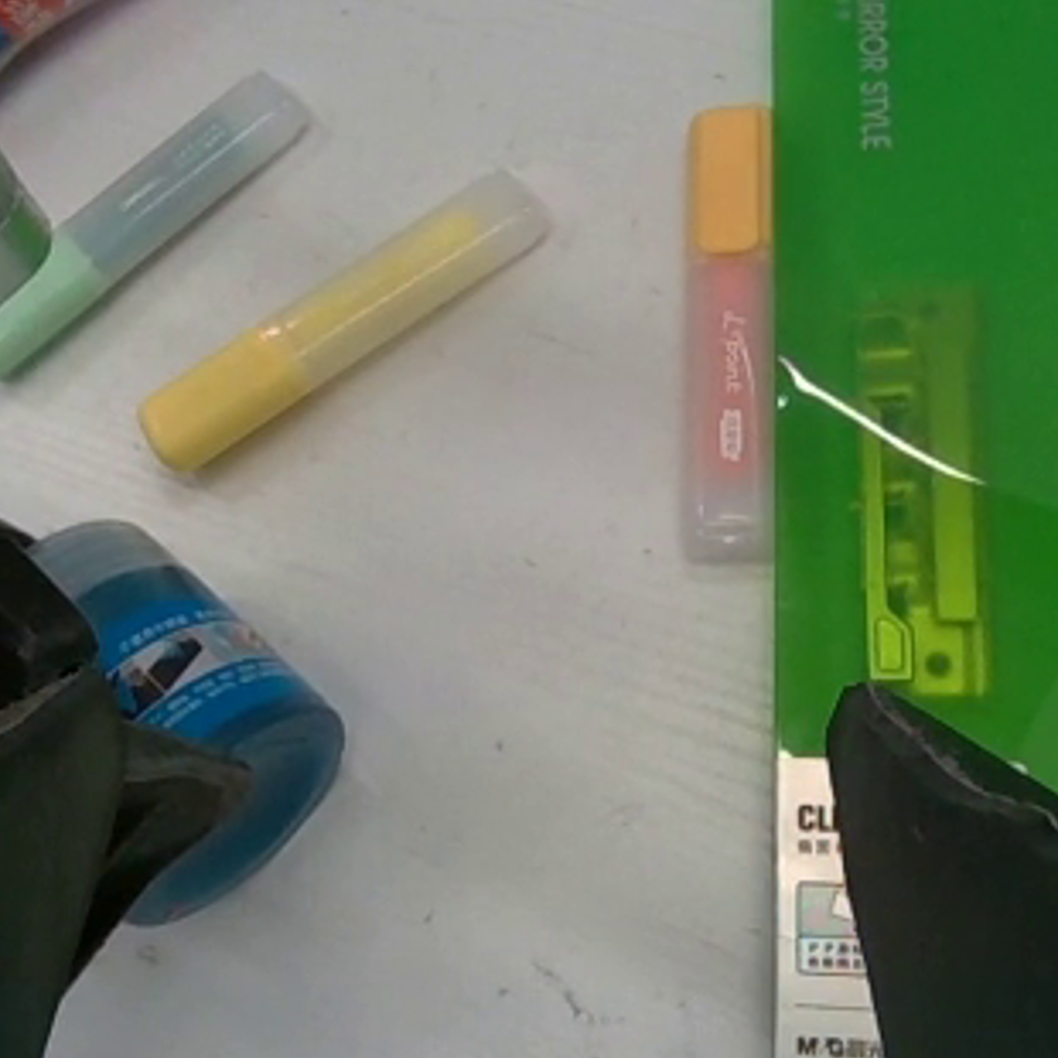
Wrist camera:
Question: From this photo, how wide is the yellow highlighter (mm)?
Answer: 22

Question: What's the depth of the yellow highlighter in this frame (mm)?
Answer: 348

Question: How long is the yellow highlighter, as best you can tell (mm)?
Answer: 117

